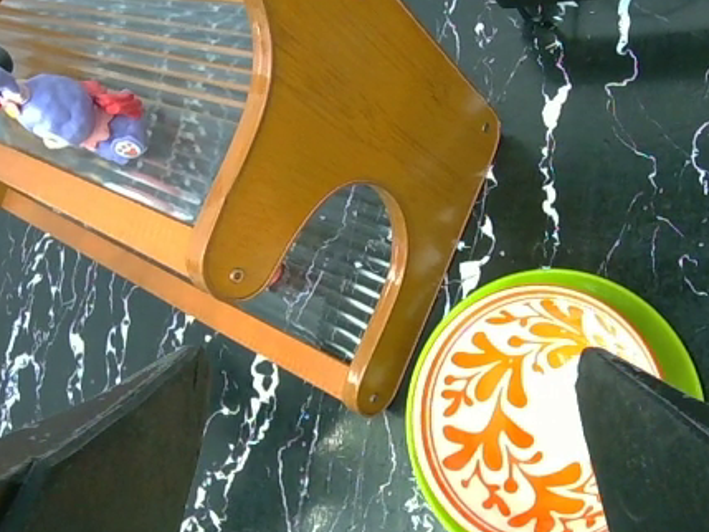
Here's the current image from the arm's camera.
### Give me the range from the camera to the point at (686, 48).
0.335 metres

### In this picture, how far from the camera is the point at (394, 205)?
0.329 metres

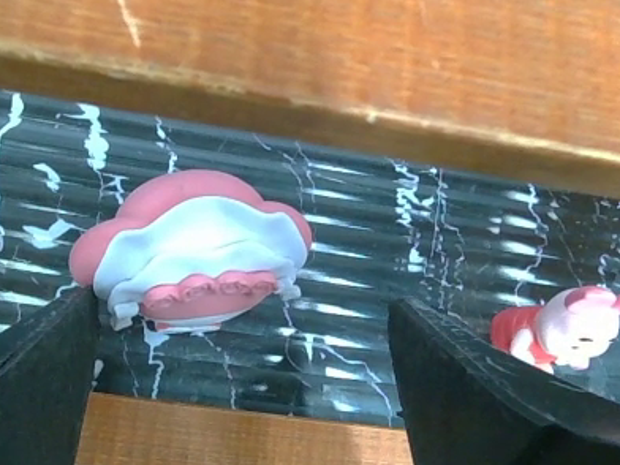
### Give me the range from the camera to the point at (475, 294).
0.232 metres

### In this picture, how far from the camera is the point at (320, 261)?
0.220 metres

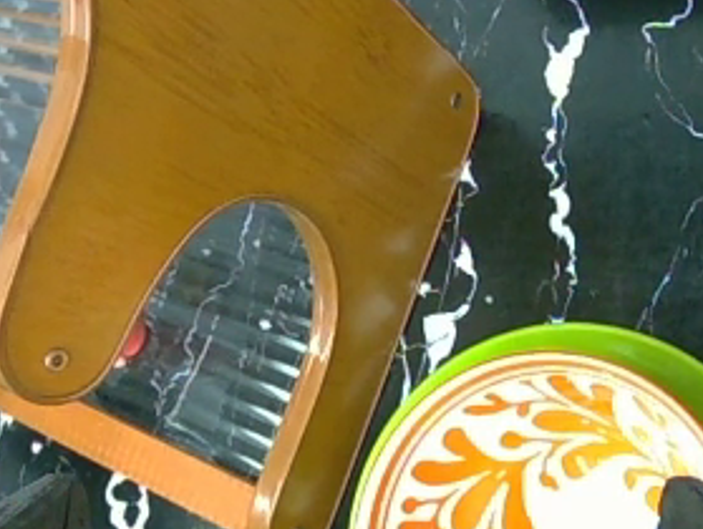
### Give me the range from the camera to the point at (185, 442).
0.401 metres

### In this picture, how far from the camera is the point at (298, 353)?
0.391 metres

